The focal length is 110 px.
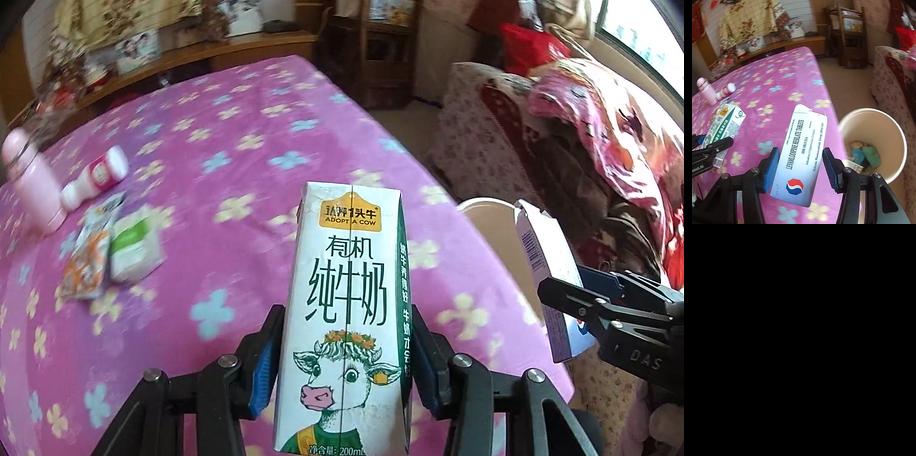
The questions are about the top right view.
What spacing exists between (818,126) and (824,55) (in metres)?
1.72

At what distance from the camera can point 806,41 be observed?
46.06 inches

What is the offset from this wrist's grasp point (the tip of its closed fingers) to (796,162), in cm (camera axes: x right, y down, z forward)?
(-0.4, 0.3, -2.6)

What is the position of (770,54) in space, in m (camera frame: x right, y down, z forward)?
(-0.478, -0.864, 1.357)

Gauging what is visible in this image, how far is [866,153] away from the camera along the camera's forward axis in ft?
1.38

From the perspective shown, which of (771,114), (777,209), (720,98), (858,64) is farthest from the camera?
(858,64)

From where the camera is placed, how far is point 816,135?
0.12 meters

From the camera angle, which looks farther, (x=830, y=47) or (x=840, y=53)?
(x=830, y=47)

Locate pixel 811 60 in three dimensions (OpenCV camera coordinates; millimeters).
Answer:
(41, -260, 486)

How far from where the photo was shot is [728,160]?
0.20m

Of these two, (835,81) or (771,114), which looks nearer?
(771,114)

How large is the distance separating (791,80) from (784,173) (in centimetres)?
33.4

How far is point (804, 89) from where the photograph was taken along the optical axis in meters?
0.33

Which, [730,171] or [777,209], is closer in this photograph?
[777,209]

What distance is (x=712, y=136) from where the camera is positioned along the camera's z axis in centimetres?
12.9

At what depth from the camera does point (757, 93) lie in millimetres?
361

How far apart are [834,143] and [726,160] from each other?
0.27m

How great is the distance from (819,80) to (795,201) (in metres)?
0.34

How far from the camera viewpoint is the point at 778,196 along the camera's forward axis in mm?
77

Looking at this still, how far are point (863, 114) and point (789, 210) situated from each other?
366 millimetres

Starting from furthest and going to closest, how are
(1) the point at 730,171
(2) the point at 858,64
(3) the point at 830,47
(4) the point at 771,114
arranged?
(3) the point at 830,47 > (2) the point at 858,64 > (4) the point at 771,114 > (1) the point at 730,171

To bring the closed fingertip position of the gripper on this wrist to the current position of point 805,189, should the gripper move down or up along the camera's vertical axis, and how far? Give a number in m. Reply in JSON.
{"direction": "down", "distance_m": 0.027}

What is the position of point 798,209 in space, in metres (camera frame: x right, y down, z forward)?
(-0.007, 0.164, 0.122)

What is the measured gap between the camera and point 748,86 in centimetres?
42.1

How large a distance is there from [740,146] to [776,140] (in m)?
0.10

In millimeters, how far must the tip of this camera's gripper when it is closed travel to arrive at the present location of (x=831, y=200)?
111

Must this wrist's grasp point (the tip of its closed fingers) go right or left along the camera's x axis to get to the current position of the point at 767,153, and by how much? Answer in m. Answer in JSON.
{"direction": "left", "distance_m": 0.073}
